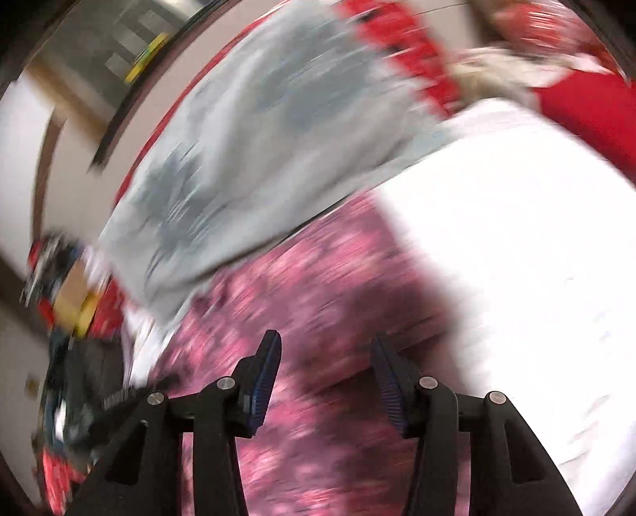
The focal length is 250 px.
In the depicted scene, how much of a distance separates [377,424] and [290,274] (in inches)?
6.65

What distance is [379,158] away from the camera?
0.882 feet

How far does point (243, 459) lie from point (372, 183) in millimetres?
328

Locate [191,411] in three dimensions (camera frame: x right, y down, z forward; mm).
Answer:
(-43, 51, 63)

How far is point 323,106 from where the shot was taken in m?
0.239

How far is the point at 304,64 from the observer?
0.221m

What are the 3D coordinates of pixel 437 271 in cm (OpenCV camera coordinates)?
(9.2, 1.0, 17.4)

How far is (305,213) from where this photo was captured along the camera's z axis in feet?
0.982

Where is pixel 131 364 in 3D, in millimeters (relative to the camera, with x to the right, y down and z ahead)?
(-585, 321, 547)

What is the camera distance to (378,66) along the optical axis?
0.225 meters

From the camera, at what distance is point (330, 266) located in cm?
22.3

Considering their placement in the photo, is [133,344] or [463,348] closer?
[463,348]

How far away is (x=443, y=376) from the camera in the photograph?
128 millimetres

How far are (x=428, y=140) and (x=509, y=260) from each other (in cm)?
18.2

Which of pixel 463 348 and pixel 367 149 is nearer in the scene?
pixel 463 348

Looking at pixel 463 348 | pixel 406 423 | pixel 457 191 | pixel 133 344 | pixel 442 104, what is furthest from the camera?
pixel 133 344

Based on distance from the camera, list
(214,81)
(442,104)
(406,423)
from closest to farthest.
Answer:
(406,423)
(214,81)
(442,104)

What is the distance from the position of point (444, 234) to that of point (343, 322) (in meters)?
0.112

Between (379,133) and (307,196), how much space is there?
115 millimetres

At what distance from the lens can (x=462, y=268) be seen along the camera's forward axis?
0.529 ft

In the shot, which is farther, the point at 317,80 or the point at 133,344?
the point at 133,344

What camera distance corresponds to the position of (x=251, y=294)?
285 mm

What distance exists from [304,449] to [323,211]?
0.843 ft
